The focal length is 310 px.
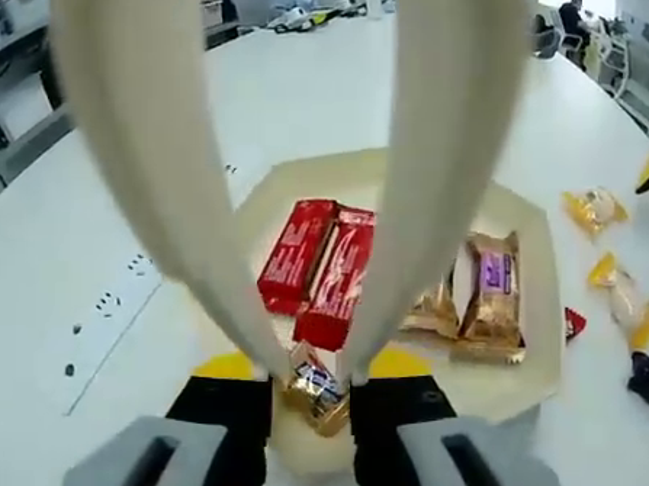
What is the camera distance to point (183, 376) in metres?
0.146

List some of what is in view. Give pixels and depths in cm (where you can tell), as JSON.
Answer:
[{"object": "tray", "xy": [539, 360], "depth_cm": 11.1}, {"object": "counter", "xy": [13, 302]}, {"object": "small gold-wrapped candy", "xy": [315, 392], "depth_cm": 12.4}]

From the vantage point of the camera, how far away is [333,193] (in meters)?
0.224

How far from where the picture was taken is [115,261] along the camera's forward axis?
0.685 ft

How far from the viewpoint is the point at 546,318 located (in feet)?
0.389

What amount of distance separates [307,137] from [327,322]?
0.724ft

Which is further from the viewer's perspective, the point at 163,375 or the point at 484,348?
the point at 163,375

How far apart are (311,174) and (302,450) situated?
0.583 ft

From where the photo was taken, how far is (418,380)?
0.086 metres

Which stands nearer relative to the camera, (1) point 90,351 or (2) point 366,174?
(1) point 90,351

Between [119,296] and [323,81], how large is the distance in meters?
0.409

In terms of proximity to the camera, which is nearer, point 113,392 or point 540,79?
point 113,392

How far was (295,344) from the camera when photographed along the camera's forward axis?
14.7 cm

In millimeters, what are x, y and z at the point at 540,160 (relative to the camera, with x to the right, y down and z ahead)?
(221, -77, 246)

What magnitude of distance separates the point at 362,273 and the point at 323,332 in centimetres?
3.7

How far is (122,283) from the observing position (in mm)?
193

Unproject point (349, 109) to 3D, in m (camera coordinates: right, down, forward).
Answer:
(0.031, -0.161, 0.347)

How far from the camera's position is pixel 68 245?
0.751 ft
